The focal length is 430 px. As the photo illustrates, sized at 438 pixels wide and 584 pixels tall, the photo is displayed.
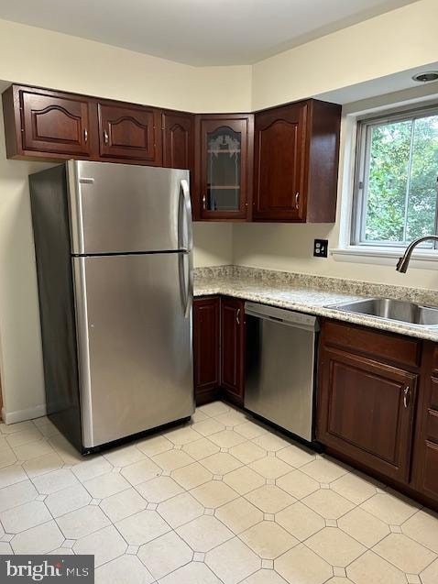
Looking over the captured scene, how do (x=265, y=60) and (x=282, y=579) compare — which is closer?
(x=282, y=579)

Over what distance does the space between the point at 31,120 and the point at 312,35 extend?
64.8 inches

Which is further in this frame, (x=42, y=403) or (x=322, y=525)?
(x=42, y=403)

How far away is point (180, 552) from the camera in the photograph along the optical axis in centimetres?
174

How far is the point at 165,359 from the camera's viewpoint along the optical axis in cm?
261

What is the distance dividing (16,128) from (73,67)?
50 cm

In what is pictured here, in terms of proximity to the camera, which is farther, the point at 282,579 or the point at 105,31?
the point at 105,31

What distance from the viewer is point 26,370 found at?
286 centimetres

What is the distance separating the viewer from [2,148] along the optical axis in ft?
8.49

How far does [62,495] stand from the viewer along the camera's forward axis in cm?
210

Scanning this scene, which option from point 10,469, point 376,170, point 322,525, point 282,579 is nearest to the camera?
point 282,579

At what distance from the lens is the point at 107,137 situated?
2642 millimetres

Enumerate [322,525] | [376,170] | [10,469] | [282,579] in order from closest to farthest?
[282,579], [322,525], [10,469], [376,170]

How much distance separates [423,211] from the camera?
2.51 metres

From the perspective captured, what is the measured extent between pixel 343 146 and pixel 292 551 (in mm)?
2282

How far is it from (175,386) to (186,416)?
24cm

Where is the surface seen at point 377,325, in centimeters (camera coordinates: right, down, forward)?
(75, 16, 203)

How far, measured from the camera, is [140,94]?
274 cm

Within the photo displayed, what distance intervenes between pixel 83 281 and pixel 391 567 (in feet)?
6.07

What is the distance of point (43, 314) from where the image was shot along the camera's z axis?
2773 mm

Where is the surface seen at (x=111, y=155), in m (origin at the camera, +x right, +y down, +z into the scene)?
(-0.66, -0.84, 2.66)

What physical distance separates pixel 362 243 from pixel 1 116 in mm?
2363

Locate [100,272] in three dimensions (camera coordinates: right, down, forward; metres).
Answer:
(-0.62, -0.10, 2.27)
